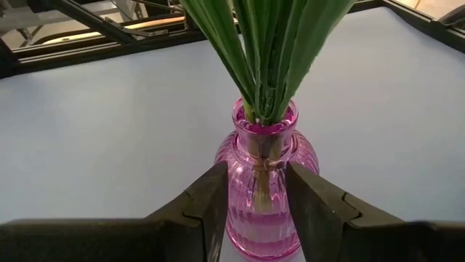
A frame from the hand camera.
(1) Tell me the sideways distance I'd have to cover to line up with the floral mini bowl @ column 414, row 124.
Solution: not in this picture
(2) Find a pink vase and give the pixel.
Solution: column 263, row 185
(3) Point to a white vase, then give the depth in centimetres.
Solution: not found
